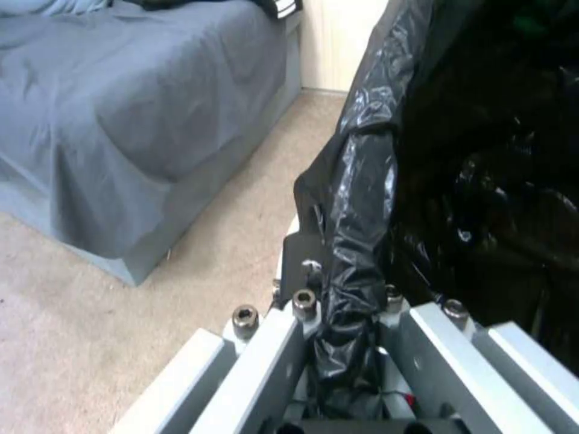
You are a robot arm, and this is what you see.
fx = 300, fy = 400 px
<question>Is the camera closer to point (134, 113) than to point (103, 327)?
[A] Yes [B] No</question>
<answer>[A]</answer>
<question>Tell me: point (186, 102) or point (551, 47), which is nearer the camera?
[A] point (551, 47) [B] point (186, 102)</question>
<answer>[A]</answer>
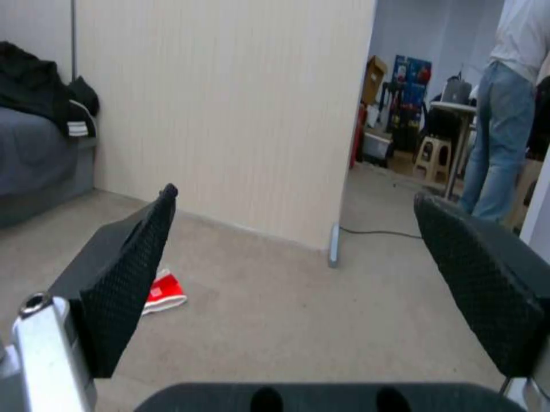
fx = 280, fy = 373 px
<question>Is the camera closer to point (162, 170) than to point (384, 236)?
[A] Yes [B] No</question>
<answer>[A]</answer>
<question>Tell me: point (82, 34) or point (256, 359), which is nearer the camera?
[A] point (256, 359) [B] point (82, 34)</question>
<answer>[A]</answer>
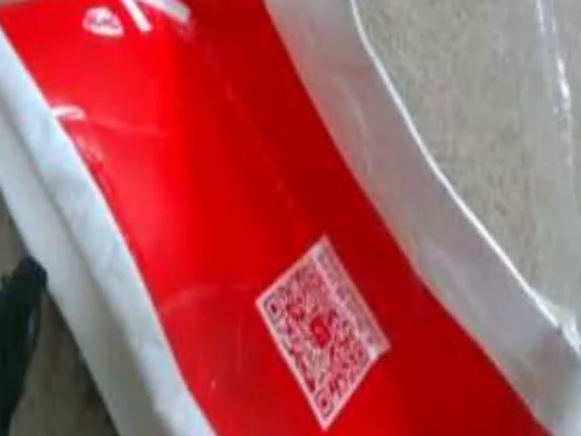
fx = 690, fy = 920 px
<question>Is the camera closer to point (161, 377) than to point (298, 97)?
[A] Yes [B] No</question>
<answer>[A]</answer>
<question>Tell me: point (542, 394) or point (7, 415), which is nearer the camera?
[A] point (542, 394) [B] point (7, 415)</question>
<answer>[B]</answer>
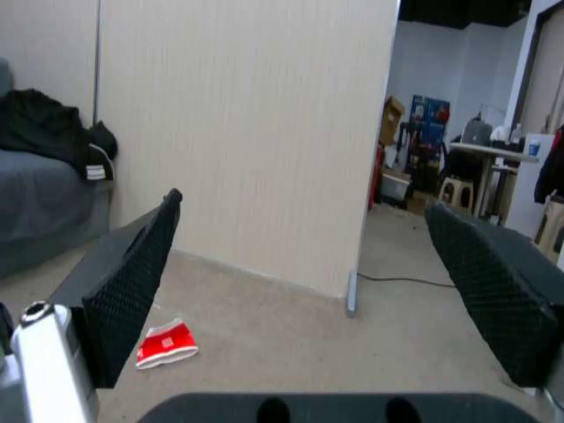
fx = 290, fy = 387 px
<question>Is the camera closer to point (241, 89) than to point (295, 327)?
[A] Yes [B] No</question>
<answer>[B]</answer>
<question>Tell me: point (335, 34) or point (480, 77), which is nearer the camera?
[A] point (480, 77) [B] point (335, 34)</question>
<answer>[B]</answer>
